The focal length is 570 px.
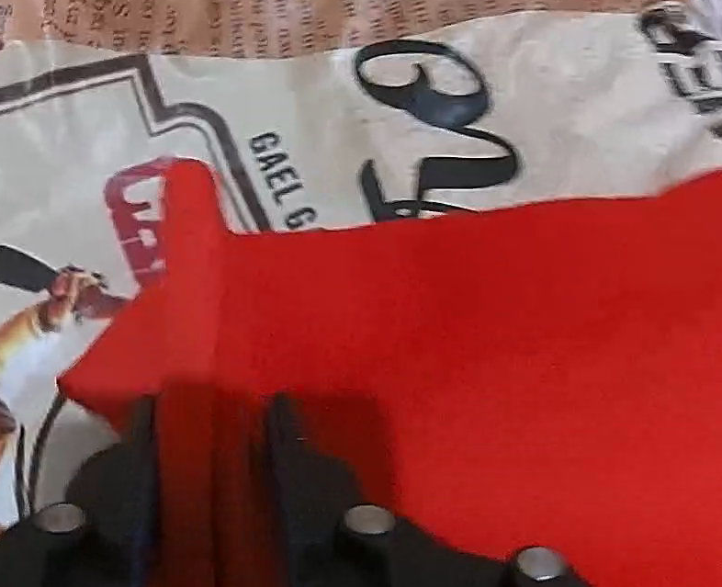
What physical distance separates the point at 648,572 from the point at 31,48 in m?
0.275

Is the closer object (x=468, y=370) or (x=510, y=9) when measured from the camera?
(x=468, y=370)

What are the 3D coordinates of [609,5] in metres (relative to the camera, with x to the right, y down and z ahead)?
(0.125, -0.128, 0.222)

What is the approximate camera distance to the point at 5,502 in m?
0.142

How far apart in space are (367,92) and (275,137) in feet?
0.149

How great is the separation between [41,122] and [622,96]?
237 millimetres

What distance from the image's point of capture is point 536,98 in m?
0.218

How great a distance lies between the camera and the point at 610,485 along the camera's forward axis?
0.394ft

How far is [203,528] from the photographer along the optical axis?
0.096 meters

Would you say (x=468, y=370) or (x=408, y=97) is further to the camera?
(x=408, y=97)

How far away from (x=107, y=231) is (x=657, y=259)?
187mm

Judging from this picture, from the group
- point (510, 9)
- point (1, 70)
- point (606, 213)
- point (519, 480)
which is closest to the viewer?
point (519, 480)

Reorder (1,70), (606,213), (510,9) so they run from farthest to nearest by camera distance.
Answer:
(510,9), (1,70), (606,213)

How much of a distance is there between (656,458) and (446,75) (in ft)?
0.563

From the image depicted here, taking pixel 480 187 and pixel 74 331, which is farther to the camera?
pixel 480 187

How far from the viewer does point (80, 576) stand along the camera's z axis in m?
0.065

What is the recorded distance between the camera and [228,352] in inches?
4.78

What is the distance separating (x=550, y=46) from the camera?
220 millimetres

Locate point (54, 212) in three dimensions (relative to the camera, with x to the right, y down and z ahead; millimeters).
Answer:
(-112, -30, 186)

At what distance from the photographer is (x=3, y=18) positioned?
0.592ft

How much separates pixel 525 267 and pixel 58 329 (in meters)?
0.147

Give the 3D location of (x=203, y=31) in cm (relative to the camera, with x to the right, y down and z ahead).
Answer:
(-6.5, -11.7, 22.4)

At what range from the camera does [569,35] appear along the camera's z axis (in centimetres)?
22.0
